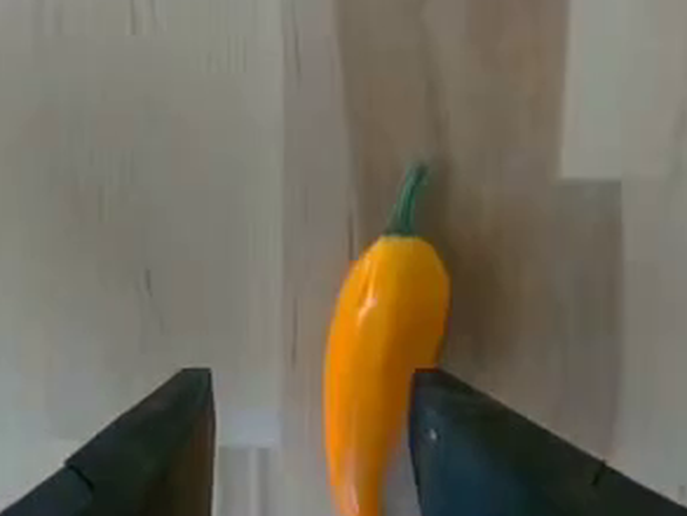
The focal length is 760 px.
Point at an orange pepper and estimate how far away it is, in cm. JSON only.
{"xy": [383, 385], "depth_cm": 12.0}
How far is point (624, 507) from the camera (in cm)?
6.7
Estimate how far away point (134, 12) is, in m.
0.127
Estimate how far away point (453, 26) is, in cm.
12.1
